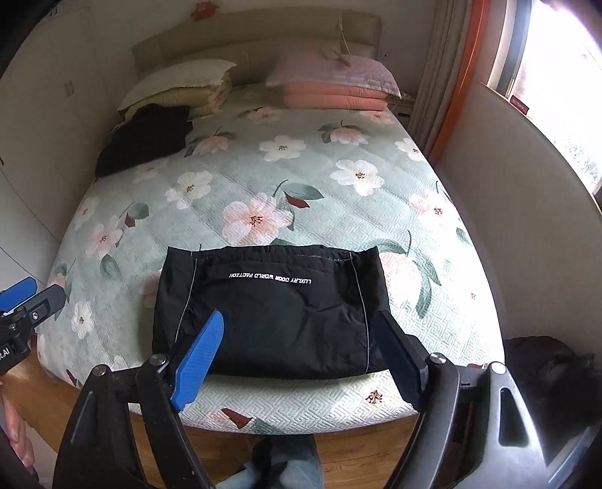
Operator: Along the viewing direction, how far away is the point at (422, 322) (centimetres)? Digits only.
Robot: 49.6
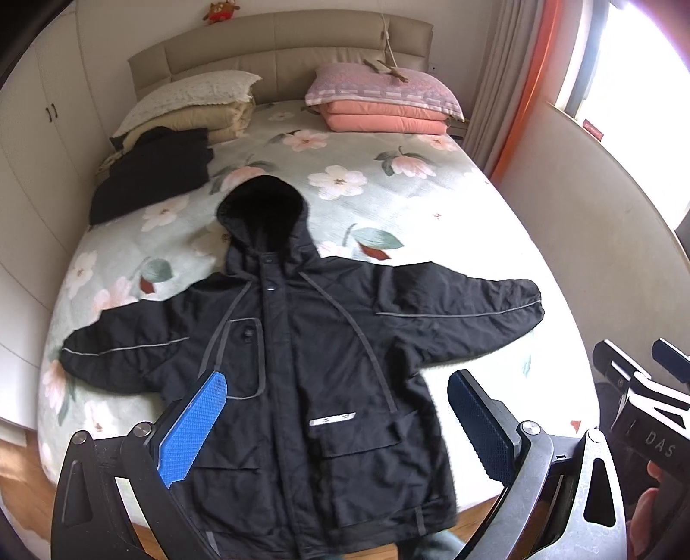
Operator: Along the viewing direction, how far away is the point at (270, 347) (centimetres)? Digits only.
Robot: 46.6
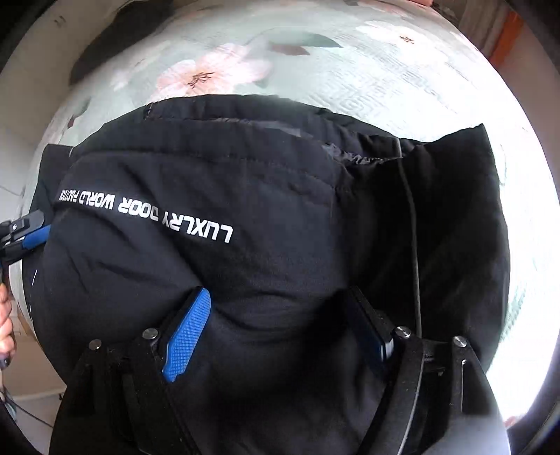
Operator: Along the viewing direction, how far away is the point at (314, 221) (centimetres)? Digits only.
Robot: 11.4
